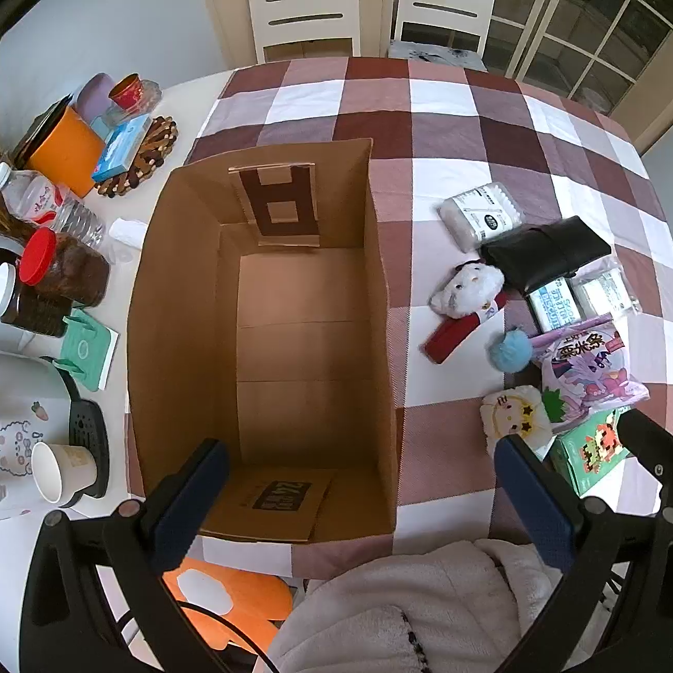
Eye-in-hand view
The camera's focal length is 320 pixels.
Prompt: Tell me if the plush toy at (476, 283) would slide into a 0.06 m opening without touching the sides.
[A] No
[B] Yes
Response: B

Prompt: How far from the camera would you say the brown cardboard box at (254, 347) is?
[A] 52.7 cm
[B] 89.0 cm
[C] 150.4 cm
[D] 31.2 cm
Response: D

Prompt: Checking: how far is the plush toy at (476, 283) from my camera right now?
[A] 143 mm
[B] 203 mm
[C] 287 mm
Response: C

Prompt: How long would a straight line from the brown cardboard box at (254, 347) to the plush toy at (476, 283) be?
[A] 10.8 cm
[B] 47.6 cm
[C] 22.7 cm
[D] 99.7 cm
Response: C

